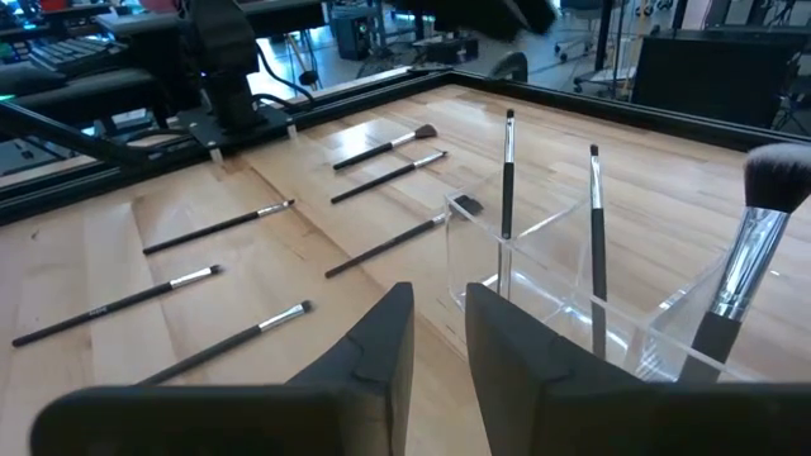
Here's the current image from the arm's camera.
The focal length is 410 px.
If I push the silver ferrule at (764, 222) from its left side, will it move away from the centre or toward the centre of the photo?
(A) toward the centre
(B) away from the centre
B
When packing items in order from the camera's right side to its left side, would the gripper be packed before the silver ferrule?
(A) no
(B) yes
A
